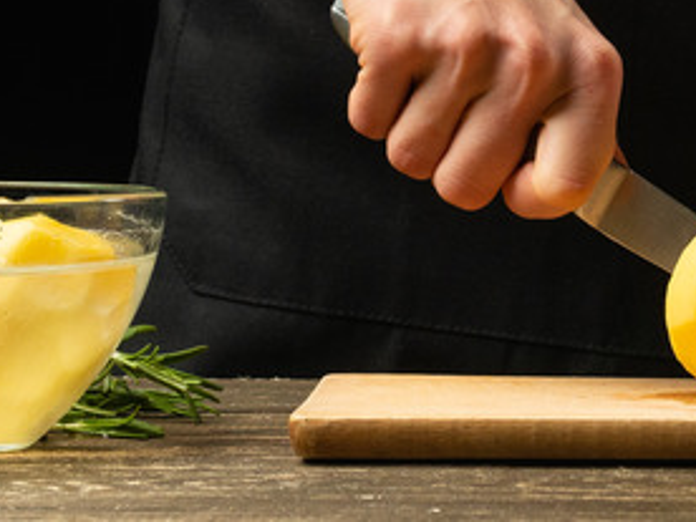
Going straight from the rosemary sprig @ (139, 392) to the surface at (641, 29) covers 33 centimeters.
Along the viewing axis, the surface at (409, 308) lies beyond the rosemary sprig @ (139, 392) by 23 centimeters.
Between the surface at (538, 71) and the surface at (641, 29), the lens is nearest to the surface at (538, 71).
